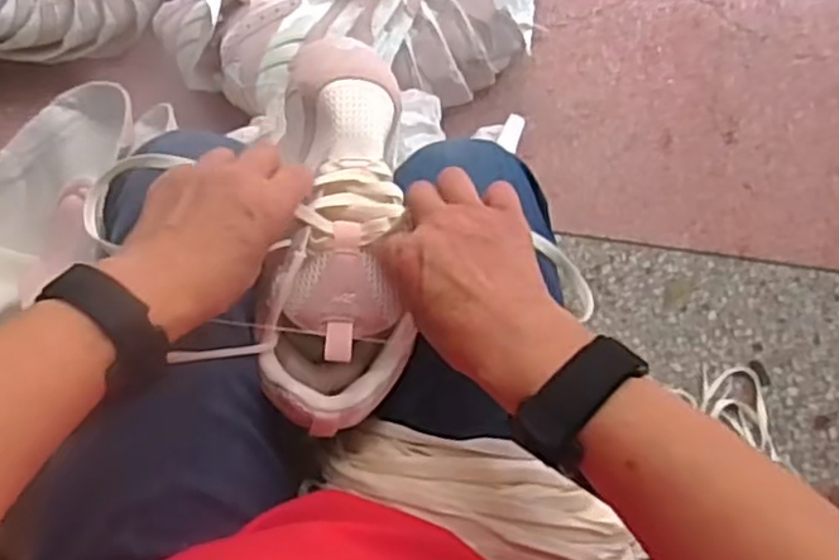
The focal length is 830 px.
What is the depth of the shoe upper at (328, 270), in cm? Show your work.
Opposite edges: (341, 36), (323, 438)
Actual span ≈ 25.4 cm
Apparent span = √((341 − 323)² + (438 − 36)²) = 402 px
Distance = focal length × actual span / apparent span = 830 × 25.4 / 402 = 52.4 cm
